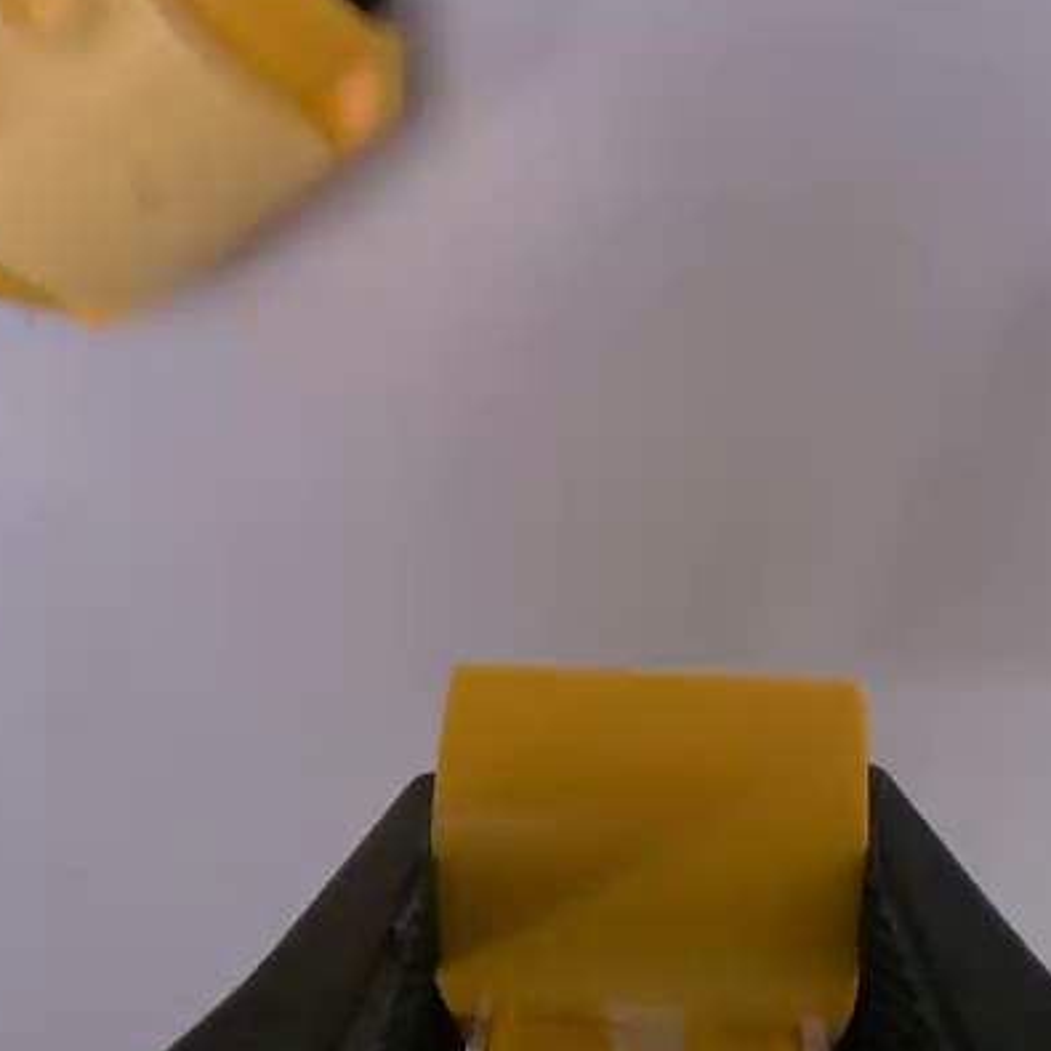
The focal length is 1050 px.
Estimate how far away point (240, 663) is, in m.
0.163
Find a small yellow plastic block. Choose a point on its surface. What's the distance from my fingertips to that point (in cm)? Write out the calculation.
Where the fingertips would meet: at (652, 831), depth ≈ 9.5 cm
Small yellow plastic block: at (650, 836), depth ≈ 7.5 cm
Ahead = object depth - fingertip depth = 7.5 - 9.5 = -2.0 cm
Right of the fingertips ≈ 0.0 cm
Down from the fingertips ≈ -0.7 cm
Straight-line distance = √(ahead² + right² + down²) = √((-2.0)² + 0.0² + (-0.7)²) = 2.1 cm
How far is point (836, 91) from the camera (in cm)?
13.1
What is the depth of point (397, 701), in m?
0.164
